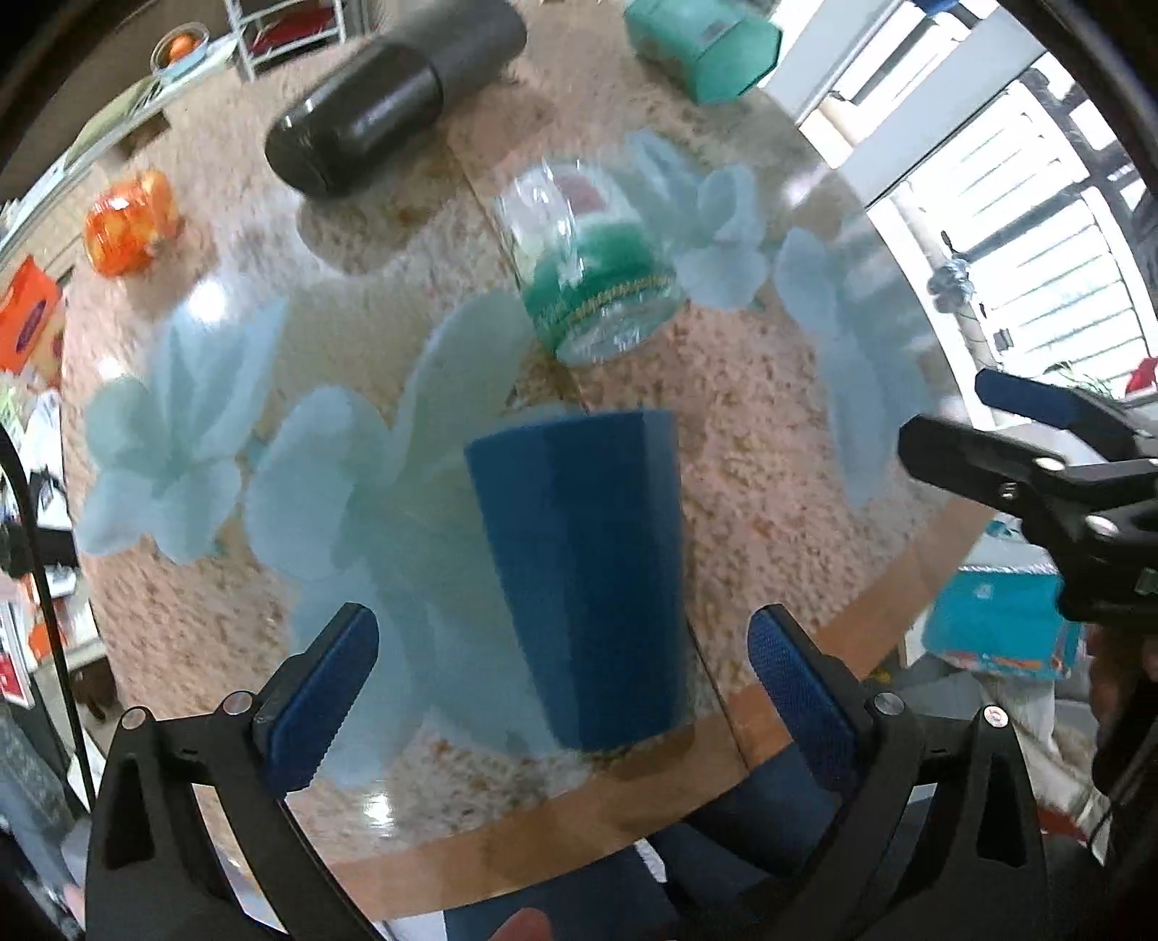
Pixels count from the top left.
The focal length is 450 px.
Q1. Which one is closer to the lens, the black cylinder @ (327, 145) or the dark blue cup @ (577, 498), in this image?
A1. The dark blue cup.

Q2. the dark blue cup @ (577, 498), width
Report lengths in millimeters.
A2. 59 mm.

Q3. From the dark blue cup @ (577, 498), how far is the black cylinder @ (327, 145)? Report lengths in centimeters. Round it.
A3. 21 cm.

